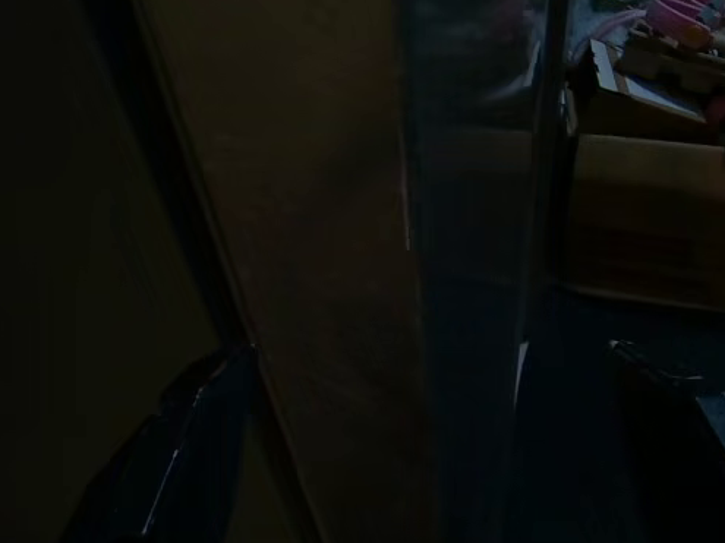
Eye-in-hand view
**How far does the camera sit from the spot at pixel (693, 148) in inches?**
36.0 inches.

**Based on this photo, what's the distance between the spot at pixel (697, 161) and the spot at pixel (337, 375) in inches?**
38.2 inches.

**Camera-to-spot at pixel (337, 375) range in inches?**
5.2 inches.

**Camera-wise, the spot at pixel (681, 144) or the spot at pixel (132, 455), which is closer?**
The spot at pixel (132, 455).

